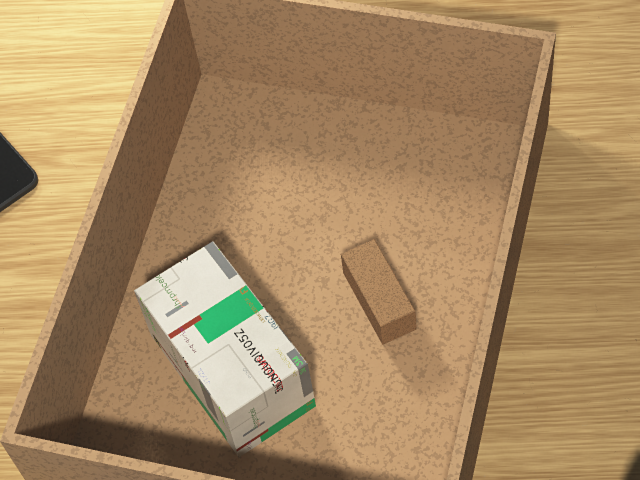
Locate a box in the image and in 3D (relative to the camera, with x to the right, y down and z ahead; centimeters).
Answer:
(226, 348), at (-6.6, 7.6, 109.5)

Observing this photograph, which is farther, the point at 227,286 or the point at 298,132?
the point at 298,132

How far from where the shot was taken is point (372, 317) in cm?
116.0

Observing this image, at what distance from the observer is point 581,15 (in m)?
1.314

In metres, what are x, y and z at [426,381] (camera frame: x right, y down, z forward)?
(0.079, 0.105, 1.152)

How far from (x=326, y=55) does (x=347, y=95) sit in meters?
0.053

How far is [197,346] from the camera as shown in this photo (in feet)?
3.601

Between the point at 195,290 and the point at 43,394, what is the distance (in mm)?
133

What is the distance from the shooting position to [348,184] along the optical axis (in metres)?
1.244

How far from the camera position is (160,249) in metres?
1.227

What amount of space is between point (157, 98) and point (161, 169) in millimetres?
68

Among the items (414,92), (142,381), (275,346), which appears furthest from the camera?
(414,92)

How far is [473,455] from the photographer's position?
3.550 feet

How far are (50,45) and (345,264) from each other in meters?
0.355

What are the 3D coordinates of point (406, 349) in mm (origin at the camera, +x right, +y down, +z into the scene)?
(65, 82, 1166)

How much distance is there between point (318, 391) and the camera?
1.155 meters

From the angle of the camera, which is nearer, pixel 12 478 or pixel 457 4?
pixel 12 478

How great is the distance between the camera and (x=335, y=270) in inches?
47.45
